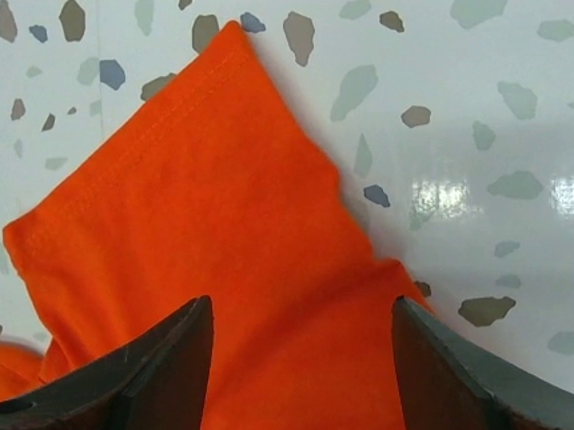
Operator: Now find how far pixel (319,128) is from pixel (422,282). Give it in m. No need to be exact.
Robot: 0.07 m
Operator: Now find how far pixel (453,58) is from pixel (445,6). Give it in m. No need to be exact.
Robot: 0.02 m
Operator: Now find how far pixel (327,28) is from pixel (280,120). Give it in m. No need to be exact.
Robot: 0.04 m
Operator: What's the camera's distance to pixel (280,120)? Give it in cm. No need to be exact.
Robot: 21 cm
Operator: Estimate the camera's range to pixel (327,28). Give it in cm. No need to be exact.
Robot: 20 cm
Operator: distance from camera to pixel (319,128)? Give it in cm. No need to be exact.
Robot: 20 cm
